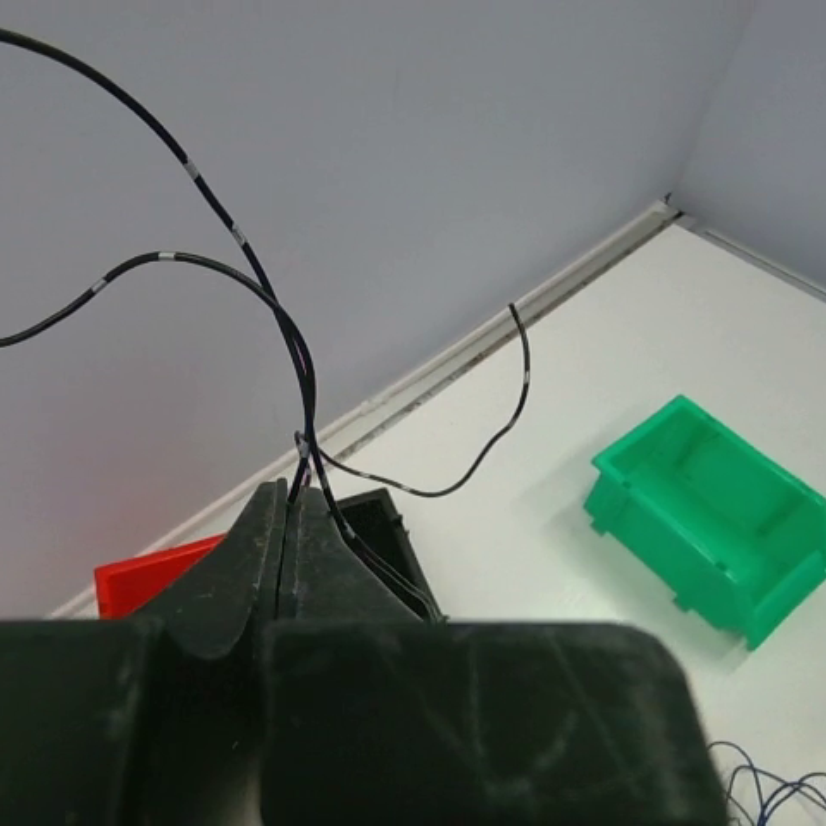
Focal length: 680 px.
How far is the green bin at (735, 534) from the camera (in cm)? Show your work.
Real size ≈ 13.3 cm
Edge pixels: (657, 576), (765, 458)
Apparent size = √((765 − 657)² + (576 − 458)²) = 160 px
Depth = focal length × real size ÷ apparent size = 680 × 13.3 ÷ 160 = 56.5 cm
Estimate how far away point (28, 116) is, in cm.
32.3
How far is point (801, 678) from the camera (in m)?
0.525
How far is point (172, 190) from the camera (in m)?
0.401
